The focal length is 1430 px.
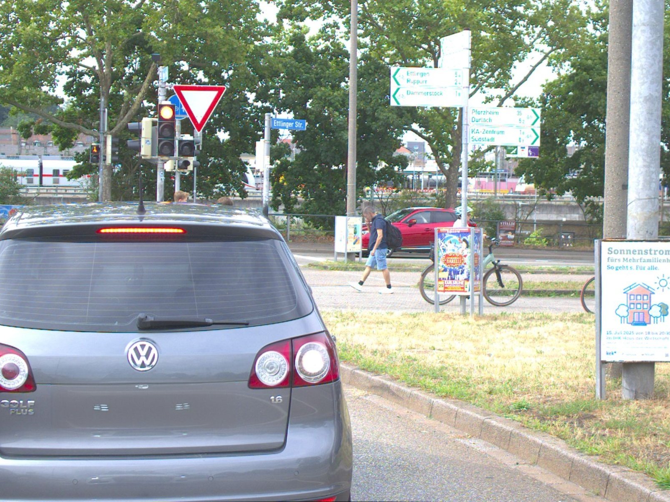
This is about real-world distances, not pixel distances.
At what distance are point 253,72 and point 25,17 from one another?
7.08 meters

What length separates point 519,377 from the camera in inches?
467

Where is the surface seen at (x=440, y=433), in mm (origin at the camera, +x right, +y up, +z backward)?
(732, -1259, -9976)

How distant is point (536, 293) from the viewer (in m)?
28.0

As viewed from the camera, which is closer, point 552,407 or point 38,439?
point 38,439

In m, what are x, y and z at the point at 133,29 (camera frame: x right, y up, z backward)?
(-5.88, 6.44, -41.86)

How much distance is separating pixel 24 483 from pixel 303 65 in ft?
137

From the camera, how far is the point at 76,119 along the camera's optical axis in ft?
155

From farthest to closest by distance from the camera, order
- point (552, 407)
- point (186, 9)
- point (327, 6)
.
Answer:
1. point (327, 6)
2. point (186, 9)
3. point (552, 407)

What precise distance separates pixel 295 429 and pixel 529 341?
34.4 feet

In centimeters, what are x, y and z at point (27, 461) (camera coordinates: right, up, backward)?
(-114, -78, -532)

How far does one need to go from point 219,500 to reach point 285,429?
367 mm

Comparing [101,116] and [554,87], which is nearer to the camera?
[101,116]

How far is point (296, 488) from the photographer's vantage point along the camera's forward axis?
5.39 meters

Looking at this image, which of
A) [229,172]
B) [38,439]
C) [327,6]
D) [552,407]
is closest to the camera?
[38,439]

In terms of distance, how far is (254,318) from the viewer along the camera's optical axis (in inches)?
265

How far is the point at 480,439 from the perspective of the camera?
979cm

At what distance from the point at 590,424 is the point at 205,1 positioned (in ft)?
113

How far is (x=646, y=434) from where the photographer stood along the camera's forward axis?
342 inches

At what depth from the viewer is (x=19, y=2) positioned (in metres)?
42.7

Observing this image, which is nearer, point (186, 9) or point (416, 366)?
point (416, 366)

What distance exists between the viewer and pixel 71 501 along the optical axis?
526 centimetres

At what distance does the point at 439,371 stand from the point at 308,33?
38458 mm
